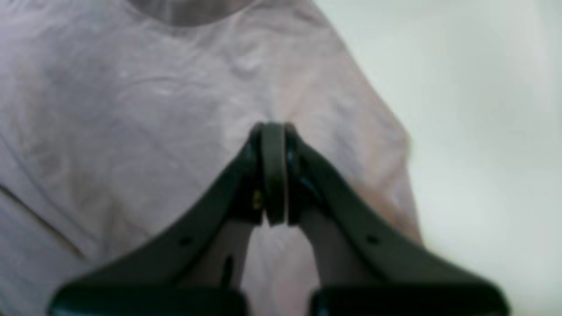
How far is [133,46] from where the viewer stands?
0.20 meters

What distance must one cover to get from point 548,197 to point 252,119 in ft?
0.71

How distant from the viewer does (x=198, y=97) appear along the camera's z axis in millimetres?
189

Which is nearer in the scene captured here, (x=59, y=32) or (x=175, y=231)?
(x=175, y=231)

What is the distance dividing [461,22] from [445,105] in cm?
5.9

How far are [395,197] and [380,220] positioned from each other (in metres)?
0.12

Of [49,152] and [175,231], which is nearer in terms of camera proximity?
[175,231]

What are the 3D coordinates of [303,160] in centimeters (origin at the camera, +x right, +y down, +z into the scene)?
(0.8, 0.1, 9.3)

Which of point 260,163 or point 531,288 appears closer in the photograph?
point 260,163

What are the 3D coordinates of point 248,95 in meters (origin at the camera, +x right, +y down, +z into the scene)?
(-0.026, -0.048, 0.184)

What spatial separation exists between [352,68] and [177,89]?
0.443 ft

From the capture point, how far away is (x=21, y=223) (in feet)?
0.68

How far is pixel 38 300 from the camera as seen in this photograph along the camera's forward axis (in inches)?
8.22

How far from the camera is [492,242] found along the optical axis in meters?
0.17

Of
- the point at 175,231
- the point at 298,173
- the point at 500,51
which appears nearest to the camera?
the point at 175,231

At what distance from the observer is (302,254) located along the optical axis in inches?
7.29

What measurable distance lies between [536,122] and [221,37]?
0.771 feet

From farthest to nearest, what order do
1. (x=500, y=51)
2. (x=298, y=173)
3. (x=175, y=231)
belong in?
(x=500, y=51) → (x=298, y=173) → (x=175, y=231)

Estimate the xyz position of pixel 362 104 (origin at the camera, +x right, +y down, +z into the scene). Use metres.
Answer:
(0.057, -0.038, 0.170)

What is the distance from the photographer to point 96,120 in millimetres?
200

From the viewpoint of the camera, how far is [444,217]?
172 mm

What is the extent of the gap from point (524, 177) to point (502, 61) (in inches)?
3.25

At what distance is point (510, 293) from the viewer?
0.556ft
